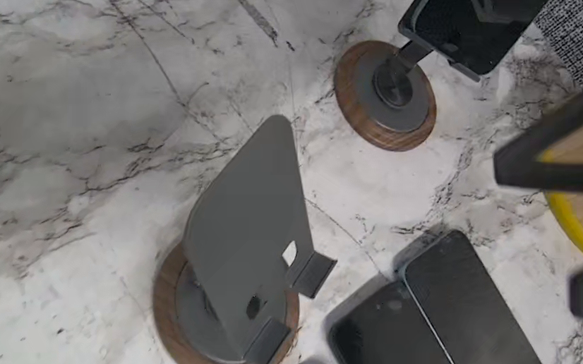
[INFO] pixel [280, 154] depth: 0.196 meters
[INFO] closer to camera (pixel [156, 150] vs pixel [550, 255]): Pixel [156, 150]
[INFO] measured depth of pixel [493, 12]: 0.334 meters
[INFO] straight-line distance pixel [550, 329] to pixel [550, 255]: 0.061 meters
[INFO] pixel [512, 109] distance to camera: 0.469 meters
